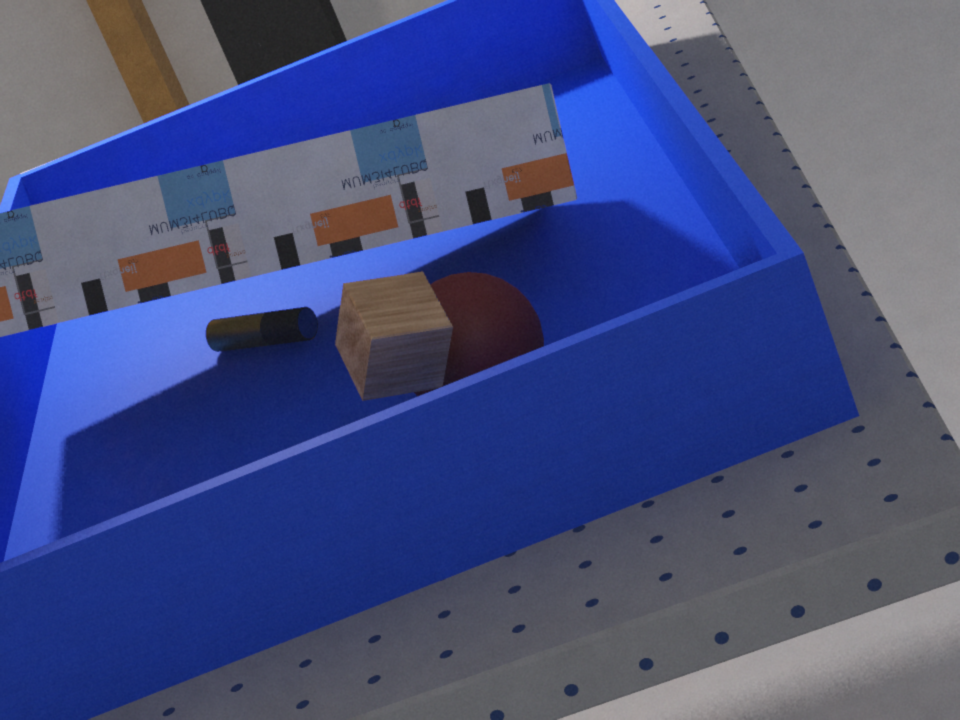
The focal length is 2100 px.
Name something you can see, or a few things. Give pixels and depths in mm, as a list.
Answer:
- battery (262, 329): 1129 mm

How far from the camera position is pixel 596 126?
1.26 meters

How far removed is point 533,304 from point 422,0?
3153 mm

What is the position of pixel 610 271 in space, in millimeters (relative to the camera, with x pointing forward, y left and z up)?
(1056, -66, 45)

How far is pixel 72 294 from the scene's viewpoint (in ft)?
3.17

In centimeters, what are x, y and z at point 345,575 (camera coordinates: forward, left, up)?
(84.1, 5.4, -8.6)

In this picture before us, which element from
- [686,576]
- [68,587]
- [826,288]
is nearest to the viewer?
[686,576]

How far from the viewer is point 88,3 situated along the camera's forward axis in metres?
3.89

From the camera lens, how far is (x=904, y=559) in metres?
0.76

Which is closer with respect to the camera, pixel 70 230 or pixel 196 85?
pixel 70 230

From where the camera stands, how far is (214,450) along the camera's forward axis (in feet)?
3.42

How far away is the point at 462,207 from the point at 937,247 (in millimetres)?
1942

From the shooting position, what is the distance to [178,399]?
1122 millimetres

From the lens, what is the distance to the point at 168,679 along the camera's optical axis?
85.1cm

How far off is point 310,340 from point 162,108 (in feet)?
9.62

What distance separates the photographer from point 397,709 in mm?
777

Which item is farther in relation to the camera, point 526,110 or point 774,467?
point 526,110

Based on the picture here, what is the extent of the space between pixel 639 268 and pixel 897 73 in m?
2.51
